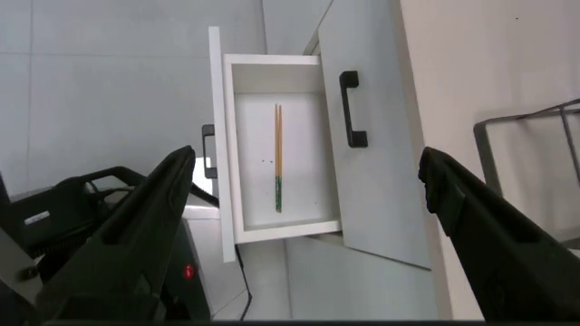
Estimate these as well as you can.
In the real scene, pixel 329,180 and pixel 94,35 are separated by 0.94 m, point to point.
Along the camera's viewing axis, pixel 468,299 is 0.23 m out.
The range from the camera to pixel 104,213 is 0.66 m.
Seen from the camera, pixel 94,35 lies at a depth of 0.98 m.
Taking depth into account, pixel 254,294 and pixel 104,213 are 0.51 m apart.
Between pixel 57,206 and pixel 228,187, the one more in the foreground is pixel 228,187.
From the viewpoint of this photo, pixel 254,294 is 0.92 m away.
